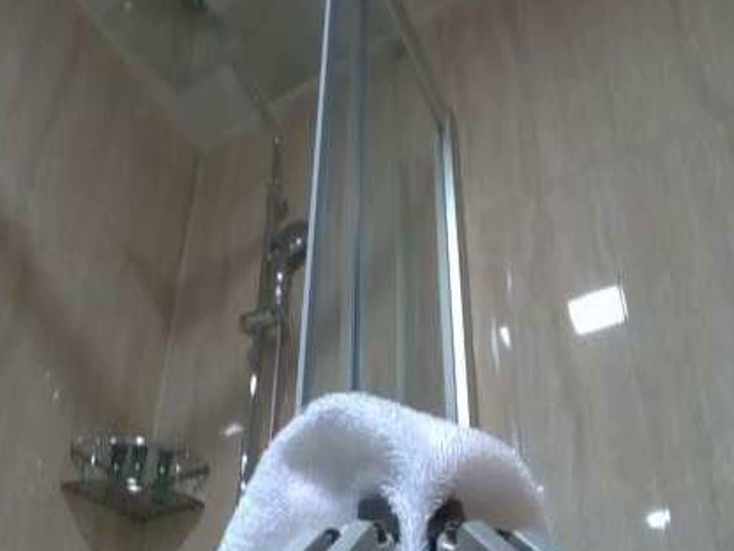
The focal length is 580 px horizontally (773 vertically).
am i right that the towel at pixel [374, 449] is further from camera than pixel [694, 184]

No.

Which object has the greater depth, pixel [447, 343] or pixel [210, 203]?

pixel [210, 203]

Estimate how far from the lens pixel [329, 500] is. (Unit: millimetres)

208

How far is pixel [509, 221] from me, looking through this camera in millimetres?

1196

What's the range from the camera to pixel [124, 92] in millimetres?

1668

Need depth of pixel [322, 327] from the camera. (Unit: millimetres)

717

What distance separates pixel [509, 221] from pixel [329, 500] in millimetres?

1046

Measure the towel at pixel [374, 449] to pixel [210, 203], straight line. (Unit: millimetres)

1622

